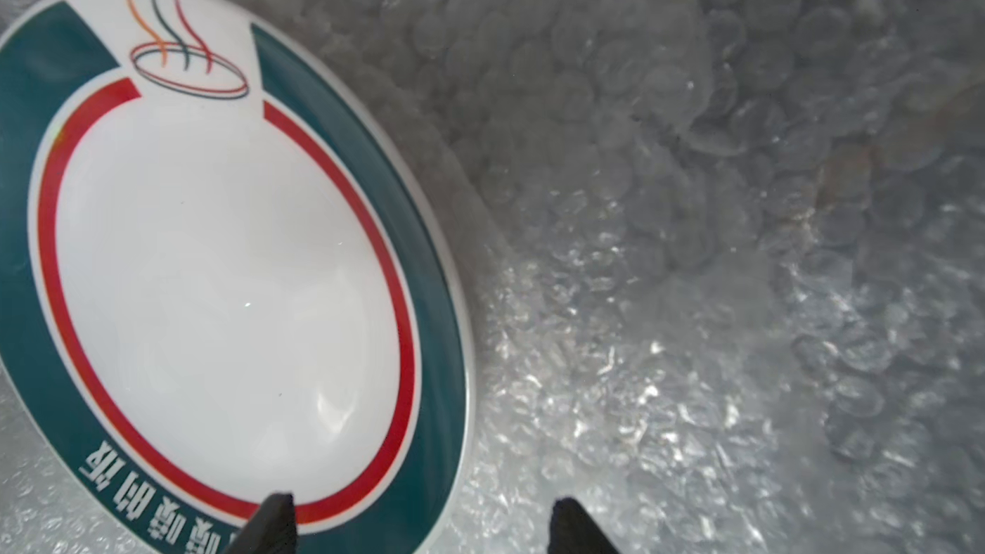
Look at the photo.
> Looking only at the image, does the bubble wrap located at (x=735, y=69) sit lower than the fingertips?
No.
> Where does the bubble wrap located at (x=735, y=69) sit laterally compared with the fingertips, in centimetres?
Right 6.3 cm.
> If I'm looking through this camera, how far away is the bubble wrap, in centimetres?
About 10.0 cm.
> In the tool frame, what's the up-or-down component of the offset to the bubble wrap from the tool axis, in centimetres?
Up 7.5 cm.
